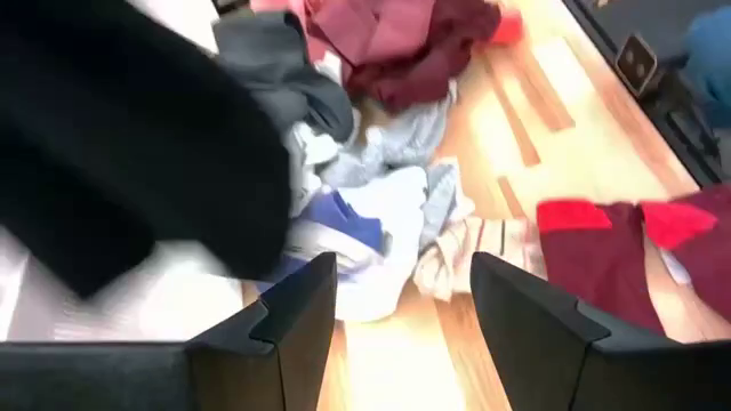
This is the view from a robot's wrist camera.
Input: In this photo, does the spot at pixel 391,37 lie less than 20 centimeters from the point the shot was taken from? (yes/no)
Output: no
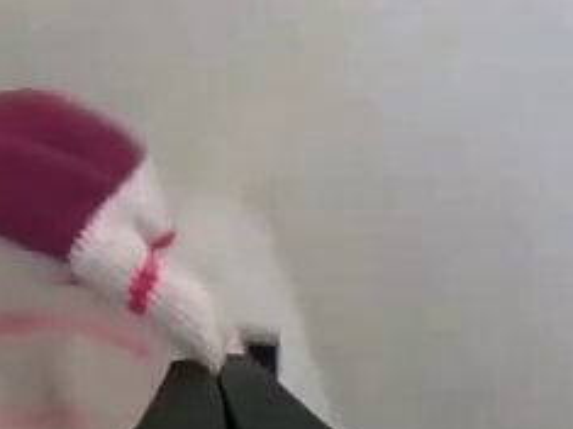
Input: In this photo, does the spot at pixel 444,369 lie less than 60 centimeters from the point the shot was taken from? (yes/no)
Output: yes
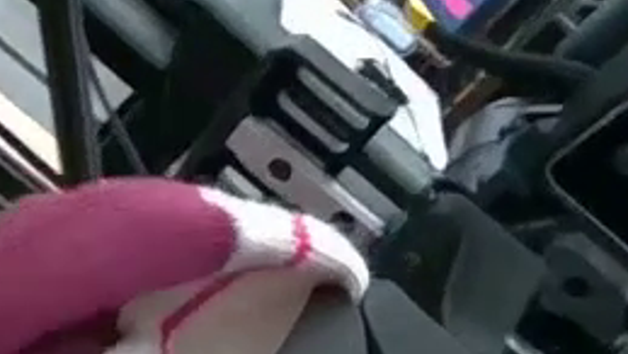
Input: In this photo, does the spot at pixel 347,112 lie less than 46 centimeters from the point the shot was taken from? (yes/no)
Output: yes
